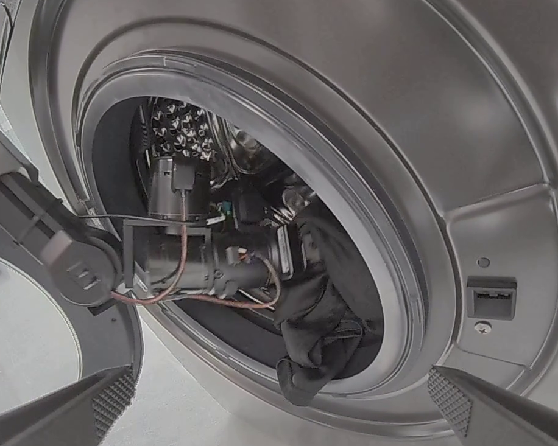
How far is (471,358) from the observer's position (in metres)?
0.15

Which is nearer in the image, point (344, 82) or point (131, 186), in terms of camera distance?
point (344, 82)

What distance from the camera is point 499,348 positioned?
0.13 metres

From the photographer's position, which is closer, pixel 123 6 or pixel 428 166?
pixel 428 166

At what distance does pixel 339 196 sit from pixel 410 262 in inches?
1.71

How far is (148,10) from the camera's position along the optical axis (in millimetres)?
125

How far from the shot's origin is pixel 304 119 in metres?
0.12

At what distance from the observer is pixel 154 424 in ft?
2.18

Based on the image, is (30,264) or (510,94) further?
(30,264)

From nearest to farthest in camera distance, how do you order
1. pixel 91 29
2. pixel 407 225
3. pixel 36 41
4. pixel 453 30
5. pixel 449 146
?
pixel 453 30 → pixel 449 146 → pixel 407 225 → pixel 91 29 → pixel 36 41

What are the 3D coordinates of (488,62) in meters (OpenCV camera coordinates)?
(0.058, -0.044, 0.071)

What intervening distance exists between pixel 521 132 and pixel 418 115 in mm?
33

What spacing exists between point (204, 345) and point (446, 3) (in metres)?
0.41

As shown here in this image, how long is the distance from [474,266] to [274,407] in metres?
0.37

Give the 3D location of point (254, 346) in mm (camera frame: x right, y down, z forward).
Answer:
(-28, 141, 348)

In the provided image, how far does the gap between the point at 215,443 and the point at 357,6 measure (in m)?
0.74

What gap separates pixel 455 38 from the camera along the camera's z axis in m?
0.07

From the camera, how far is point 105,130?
22.9 centimetres

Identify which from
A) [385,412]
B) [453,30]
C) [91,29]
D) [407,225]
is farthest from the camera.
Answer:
[385,412]

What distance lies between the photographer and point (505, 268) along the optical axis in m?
0.11

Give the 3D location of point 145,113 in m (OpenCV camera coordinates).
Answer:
(-0.123, -0.100, 0.267)

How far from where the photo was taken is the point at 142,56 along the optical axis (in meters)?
0.14

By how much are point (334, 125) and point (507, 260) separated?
85mm
